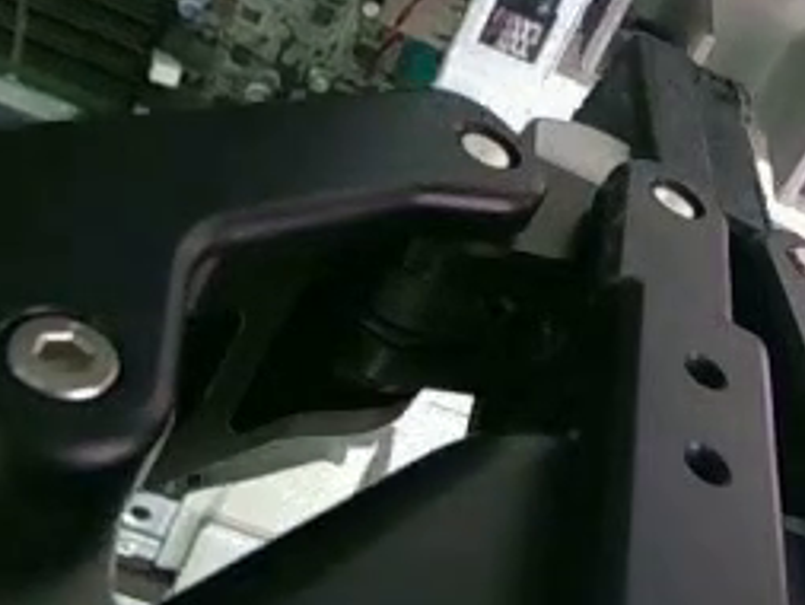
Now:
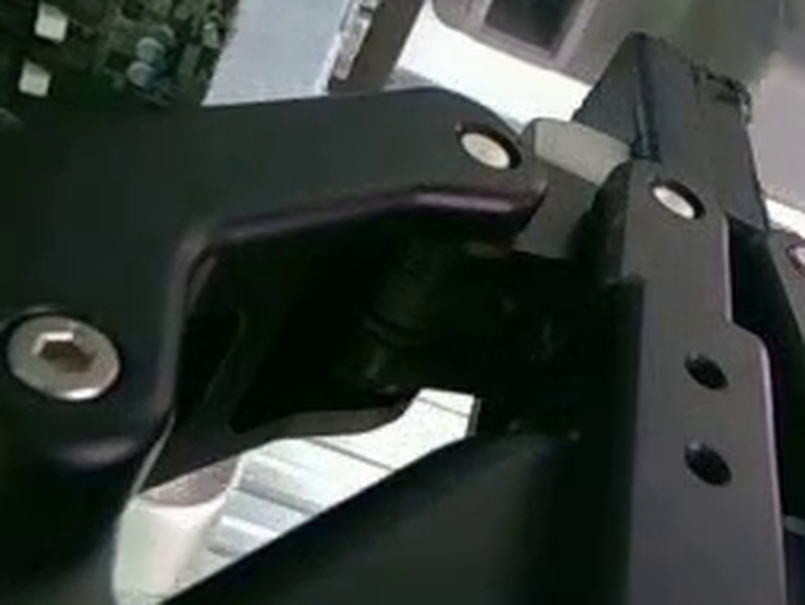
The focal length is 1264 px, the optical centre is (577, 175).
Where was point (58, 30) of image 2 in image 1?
[173, 77]
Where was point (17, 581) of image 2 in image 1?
on the gripper
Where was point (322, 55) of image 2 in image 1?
hidden
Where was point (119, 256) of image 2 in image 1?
on the gripper
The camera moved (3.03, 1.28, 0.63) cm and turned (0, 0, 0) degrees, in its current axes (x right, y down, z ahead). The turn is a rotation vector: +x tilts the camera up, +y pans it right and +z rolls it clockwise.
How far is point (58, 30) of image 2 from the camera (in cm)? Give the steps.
In image 1: (173, 77)
Lens distortion: small
Corrected for the turn = (173, 77) rotated by (0, 0, 0) degrees = (173, 77)
Shift in x = 173 - 58 = 115 px
Pixels from centre = 173 - 577 = -404 px
Depth = (focal length * move right - pixels from centre * move ahead) / shift = (1264 * 3.03 - (-404) * 0.63) / 115 = (3829.92 - (-254.52)) / 115 = 4084.44 / 115 = 35.5 cm
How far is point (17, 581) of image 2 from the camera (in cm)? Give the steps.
In image 1: it moves with the camera, so can't triangulate
Depth: about 7.0 cm
